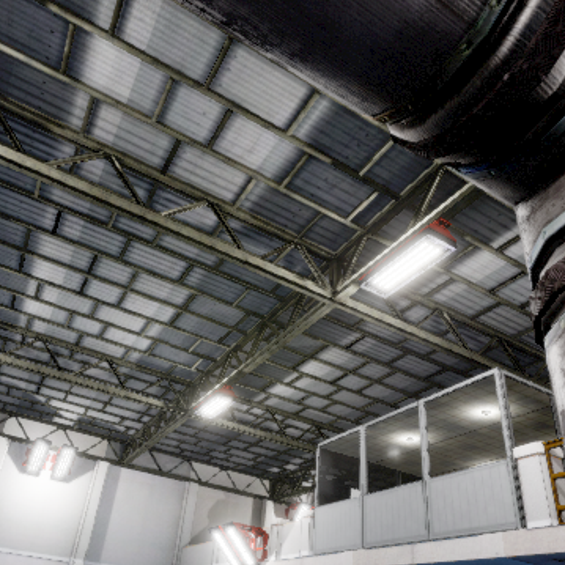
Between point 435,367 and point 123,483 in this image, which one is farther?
point 123,483

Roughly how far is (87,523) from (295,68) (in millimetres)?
21349

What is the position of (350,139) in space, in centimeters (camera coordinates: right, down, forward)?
(103, -218, 842)

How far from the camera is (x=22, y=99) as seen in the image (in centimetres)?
818

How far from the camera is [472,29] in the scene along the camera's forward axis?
1.03 metres

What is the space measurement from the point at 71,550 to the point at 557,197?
2151 centimetres

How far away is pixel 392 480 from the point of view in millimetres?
22685

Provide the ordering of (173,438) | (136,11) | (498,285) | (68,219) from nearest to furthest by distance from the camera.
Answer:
(136,11)
(68,219)
(498,285)
(173,438)

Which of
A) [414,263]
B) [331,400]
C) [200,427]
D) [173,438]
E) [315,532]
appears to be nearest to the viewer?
[414,263]

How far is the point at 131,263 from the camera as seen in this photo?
36.9ft

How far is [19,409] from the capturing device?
19.1 m

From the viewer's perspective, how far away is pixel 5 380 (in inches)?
664

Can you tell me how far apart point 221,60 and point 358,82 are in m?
6.92

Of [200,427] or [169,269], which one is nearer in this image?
[169,269]

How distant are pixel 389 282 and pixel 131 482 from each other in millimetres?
16530

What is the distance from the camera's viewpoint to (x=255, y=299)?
39.5 feet

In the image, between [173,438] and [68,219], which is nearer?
[68,219]

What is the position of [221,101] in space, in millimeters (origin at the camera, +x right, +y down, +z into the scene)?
(-950, -2636, 7939)

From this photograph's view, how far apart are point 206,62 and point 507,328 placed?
8.98 m

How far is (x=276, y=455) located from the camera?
20.9 m

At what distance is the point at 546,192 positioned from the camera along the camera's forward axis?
50.2 inches

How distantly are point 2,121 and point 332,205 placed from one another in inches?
219

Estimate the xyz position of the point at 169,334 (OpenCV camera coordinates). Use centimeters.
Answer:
(-314, 149, 1358)
